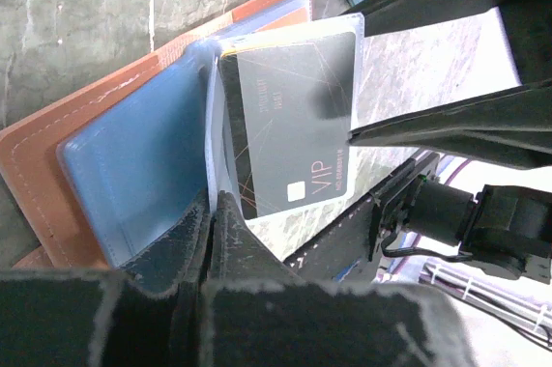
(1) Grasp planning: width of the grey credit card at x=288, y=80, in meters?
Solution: About 0.05 m.
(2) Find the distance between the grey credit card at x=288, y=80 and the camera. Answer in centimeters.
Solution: That's 17 cm.
